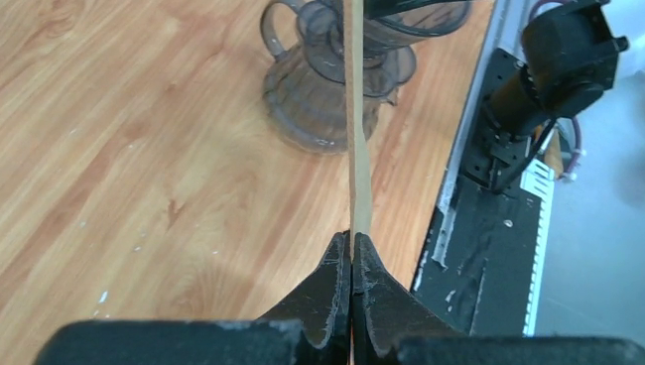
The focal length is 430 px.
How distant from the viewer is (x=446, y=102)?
1.552 ft

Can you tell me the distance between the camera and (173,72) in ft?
1.255

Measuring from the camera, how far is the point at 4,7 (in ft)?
1.179

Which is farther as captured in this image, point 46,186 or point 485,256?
point 485,256

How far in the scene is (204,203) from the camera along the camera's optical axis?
0.346m

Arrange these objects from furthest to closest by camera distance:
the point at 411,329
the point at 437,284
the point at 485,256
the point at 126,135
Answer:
the point at 485,256, the point at 437,284, the point at 126,135, the point at 411,329

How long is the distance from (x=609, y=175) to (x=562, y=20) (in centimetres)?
24.8

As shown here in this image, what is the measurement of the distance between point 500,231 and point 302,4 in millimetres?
283

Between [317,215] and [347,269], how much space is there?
0.264 m

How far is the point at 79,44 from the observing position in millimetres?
367

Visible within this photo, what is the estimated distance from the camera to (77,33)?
0.370m

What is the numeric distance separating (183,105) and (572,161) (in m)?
0.431

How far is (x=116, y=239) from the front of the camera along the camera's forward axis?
31.6 centimetres

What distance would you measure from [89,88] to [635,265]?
0.581 metres

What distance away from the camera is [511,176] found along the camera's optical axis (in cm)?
44.0

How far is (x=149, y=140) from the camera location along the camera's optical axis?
1.156 feet

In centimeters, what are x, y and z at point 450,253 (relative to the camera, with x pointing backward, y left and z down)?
(-39.4, -12.0, 6.7)

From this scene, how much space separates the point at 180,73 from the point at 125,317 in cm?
20.6

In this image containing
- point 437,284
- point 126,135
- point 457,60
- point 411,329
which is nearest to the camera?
point 411,329

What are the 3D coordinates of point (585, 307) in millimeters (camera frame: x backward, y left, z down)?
(-418, -272, 130)

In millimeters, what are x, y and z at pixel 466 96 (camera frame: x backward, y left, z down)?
(-489, -168, -100)

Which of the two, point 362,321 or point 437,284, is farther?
point 437,284

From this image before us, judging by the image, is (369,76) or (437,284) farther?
(437,284)
